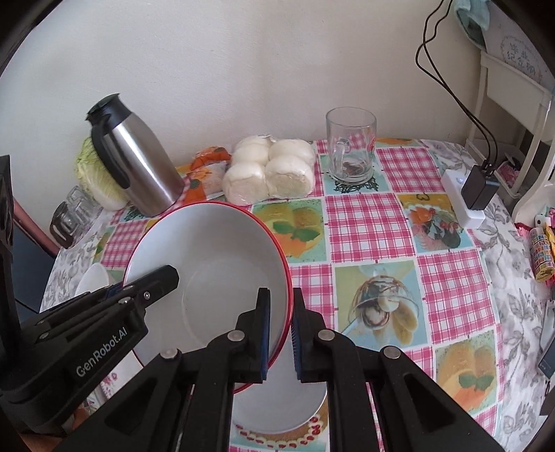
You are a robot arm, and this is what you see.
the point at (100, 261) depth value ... 372mm
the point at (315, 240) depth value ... 300mm
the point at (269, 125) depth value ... 469mm
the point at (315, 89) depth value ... 394mm
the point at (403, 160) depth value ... 369mm
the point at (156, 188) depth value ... 386mm
